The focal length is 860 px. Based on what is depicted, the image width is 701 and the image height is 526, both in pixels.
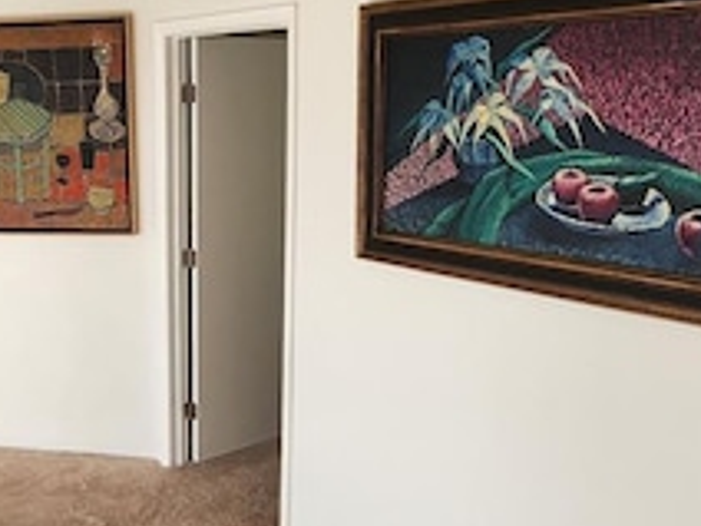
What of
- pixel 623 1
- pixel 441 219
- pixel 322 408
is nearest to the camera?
pixel 623 1

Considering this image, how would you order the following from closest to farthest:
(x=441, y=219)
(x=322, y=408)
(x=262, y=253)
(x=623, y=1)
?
(x=623, y=1) < (x=441, y=219) < (x=322, y=408) < (x=262, y=253)

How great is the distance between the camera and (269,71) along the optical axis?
12.2 ft

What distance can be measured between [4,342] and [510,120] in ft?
8.25

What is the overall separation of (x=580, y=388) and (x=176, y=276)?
181 cm

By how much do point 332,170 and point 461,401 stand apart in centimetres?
81

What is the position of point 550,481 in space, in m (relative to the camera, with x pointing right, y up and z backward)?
(0.48, -0.56, -2.40)

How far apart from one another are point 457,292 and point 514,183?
36cm

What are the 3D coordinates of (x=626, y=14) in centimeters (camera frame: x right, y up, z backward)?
(56, 53, -207)

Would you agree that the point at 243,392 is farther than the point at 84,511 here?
Yes

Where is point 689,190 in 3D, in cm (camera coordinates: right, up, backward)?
(67, 15, -203)

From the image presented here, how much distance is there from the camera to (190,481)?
3651 mm

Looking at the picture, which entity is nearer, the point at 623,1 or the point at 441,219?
the point at 623,1

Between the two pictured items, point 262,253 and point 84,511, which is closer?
point 84,511

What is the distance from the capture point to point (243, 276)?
383cm

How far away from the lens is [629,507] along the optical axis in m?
2.26

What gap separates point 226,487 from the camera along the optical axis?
362cm

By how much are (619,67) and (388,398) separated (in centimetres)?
118

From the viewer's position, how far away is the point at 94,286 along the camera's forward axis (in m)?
3.66

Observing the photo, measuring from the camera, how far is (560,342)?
2.32m

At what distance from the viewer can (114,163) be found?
3506mm

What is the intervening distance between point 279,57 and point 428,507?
1996 mm

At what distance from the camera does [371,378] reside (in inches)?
111
